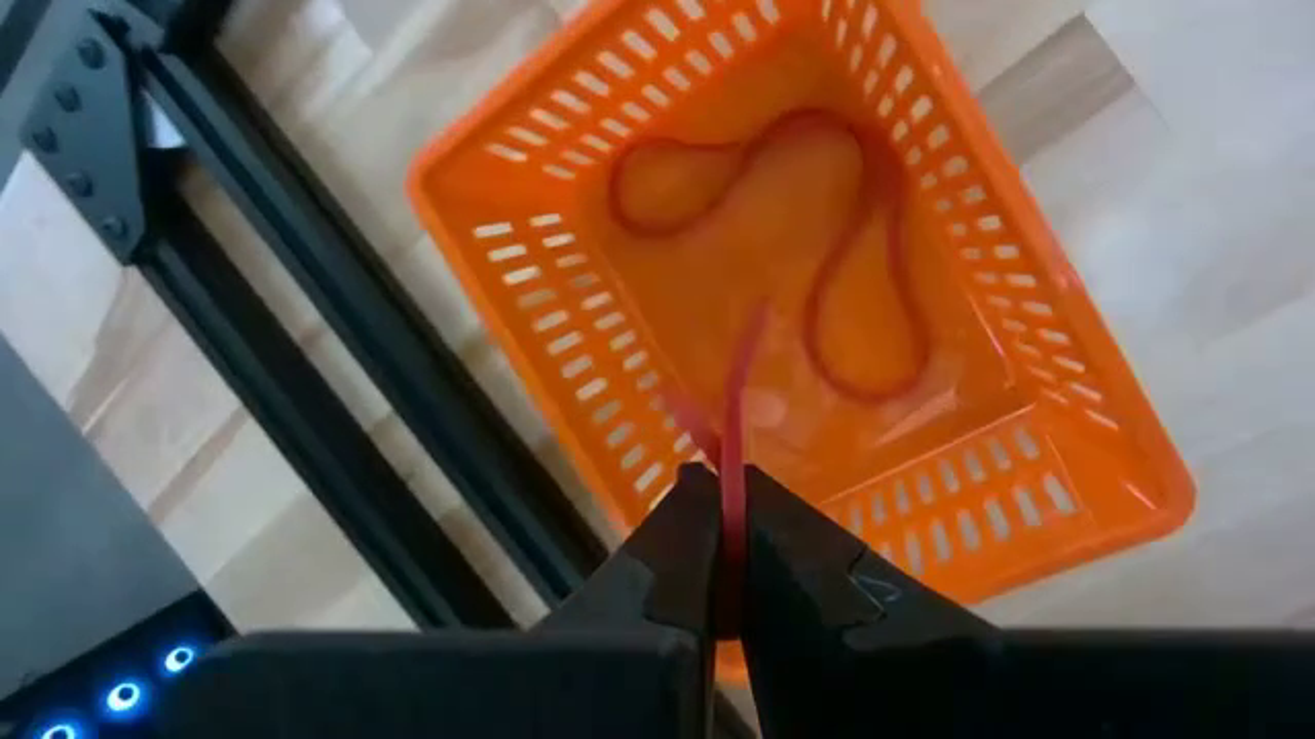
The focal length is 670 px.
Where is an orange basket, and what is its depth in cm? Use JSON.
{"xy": [987, 349], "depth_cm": 18.1}
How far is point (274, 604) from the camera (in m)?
0.292
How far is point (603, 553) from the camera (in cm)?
23.3
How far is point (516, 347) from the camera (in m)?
0.161
